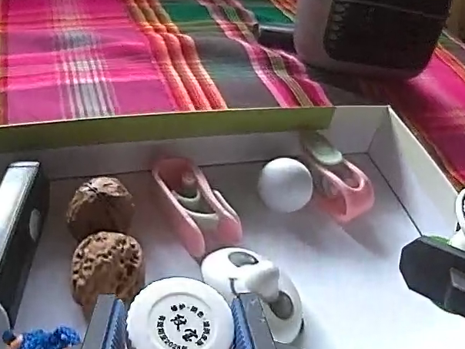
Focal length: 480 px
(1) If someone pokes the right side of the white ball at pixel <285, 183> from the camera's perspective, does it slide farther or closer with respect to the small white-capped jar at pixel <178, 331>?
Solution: closer
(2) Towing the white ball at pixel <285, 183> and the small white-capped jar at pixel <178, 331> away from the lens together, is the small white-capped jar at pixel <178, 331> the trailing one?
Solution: yes
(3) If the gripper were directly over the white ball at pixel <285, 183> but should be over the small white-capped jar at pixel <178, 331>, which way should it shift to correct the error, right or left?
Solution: left
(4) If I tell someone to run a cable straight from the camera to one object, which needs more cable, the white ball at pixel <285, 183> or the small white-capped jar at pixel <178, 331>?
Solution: the white ball
